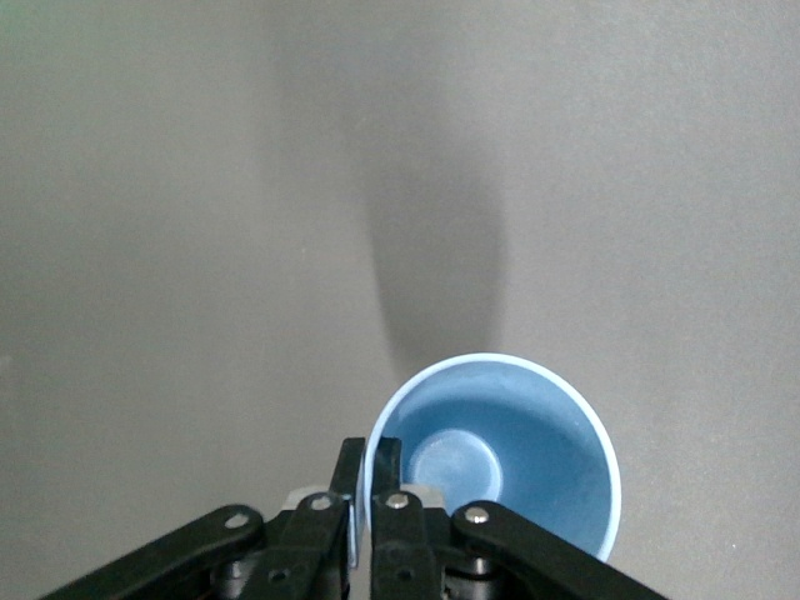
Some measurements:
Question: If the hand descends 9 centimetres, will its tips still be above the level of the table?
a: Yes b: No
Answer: a

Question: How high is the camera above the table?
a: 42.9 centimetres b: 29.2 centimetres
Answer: b

